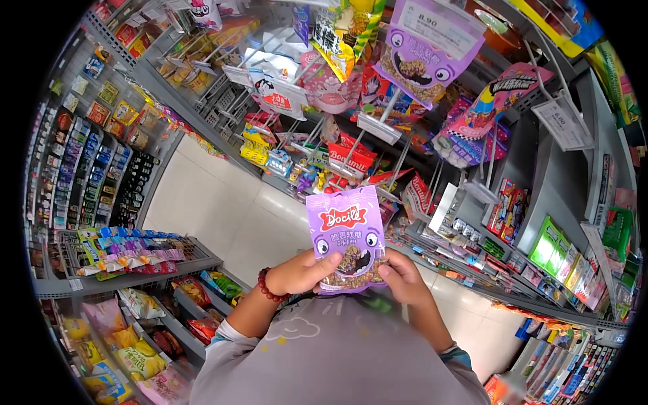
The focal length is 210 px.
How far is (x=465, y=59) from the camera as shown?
0.506ft

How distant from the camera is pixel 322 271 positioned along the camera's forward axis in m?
0.28

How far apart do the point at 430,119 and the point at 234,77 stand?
24.06 inches

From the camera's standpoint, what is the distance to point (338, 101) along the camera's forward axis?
1.454 feet

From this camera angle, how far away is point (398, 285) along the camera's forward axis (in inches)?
11.28

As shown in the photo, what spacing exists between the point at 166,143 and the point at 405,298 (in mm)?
2338

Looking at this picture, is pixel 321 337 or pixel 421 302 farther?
pixel 421 302

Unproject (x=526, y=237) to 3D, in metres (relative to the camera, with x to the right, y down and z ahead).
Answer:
(0.295, 0.054, 0.221)

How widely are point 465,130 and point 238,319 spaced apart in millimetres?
514

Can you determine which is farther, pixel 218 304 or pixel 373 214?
pixel 218 304

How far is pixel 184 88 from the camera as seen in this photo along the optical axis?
58.1 cm

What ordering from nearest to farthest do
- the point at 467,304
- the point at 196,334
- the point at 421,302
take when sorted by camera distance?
the point at 421,302
the point at 196,334
the point at 467,304

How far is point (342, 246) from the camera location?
29.9cm

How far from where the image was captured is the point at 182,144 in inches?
63.39

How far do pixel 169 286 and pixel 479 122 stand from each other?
5.152 ft

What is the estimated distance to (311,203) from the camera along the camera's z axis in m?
0.32

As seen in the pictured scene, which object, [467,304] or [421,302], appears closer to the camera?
[421,302]

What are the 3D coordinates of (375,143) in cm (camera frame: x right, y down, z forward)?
(14.3, -23.8, 79.4)

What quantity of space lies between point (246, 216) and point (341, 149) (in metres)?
1.34

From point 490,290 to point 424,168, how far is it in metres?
1.21

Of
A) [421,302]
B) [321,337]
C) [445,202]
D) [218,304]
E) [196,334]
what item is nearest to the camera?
[321,337]

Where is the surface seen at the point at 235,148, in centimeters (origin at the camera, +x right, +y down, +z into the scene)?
(-63.4, -33.4, 112.0)

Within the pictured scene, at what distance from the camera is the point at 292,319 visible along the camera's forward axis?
0.30 meters
